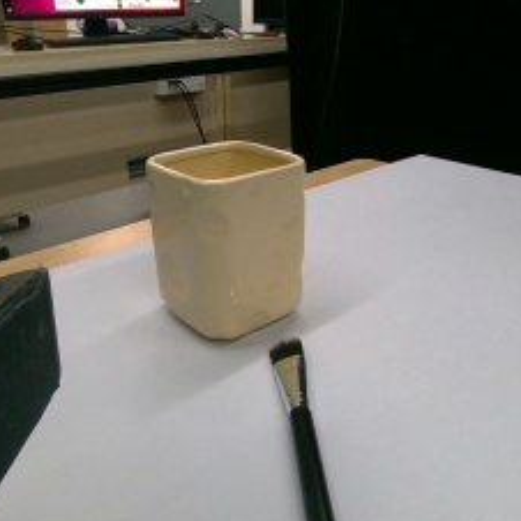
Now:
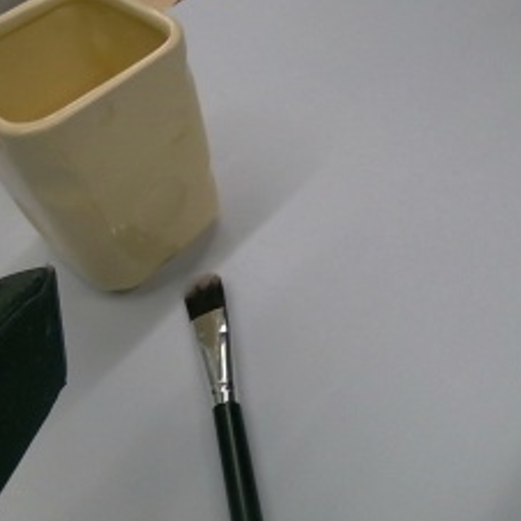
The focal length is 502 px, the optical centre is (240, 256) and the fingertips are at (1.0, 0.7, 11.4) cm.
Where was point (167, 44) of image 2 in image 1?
[295, 163]
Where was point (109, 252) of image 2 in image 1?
[221, 297]
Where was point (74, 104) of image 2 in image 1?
[238, 177]
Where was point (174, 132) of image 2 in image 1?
[286, 219]
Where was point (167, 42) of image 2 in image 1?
[294, 163]
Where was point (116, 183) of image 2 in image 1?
[245, 240]
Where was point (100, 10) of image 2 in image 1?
[246, 157]
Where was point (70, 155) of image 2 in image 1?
[228, 207]
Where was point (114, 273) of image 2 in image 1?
[218, 321]
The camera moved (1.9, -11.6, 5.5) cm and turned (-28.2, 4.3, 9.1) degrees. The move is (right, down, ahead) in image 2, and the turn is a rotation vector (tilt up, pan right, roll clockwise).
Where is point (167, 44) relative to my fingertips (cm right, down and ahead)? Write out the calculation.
Match in image 1: (295, 163)
Lens distortion: small
With the camera's turn undone = (295, 163) rotated by (28.2, -4.3, -9.1) degrees = (223, -151)
Disparity in y = -151 − 44 = -195 px
Pixels from centre = -151 − 256 = -407 px
Depth = (focal length × move down − pixels from centre × move ahead) ÷ disparity = (502 × (-11.6) − (-407) × 5.5) ÷ (-195) = (-5823.2 − (-2238.5)) ÷ (-195) = -3584.7 ÷ (-195) = 18.4 cm
Right of the camera = (x − centre x) × depth ÷ focal length = (167 − 240) × 18.4 ÷ 502 = -2.7 cm
Down from the camera = (y − centre y) × depth ÷ focal length = (44 − 256) × 18.4 ÷ 502 = -7.8 cm
From the fingertips = (right, down, depth) − fingertips = (-2.7, -7.8, 18.4) − (1.0, 0.7, 11.4) = (-3.7, -8.5, 7.0) cm
Between the fingers? no
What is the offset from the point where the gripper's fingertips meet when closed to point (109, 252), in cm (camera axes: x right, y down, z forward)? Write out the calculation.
Match in image 1: (221, 297)
Lens distortion: small
With the camera's turn undone = (221, 297) rotated by (28.2, -4.3, -9.1) degrees = (165, 44)
Disparity in y = 44 − 252 = -208 px
Pixels from centre = 44 − 256 = -212 px
Depth = (focal length × move down − pixels from centre × move ahead) ÷ disparity = (502 × (-11.6) − (-212) × 5.5) ÷ (-208) = (-5823.2 − (-1166)) ÷ (-208) = -4657.2 ÷ (-208) = 22.4 cm
Right of the camera = (x − centre x) × depth ÷ focal length = (109 − 240) × 22.4 ÷ 502 = -5.8 cm
Down from the camera = (y − centre y) × depth ÷ focal length = (252 − 256) × 22.4 ÷ 502 = -0.2 cm
From the fingertips = (right, down, depth) − fingertips = (-5.8, -0.2, 22.4) − (1.0, 0.7, 11.4) = (-6.8, -0.9, 11.0) cm
Between the fingers? no
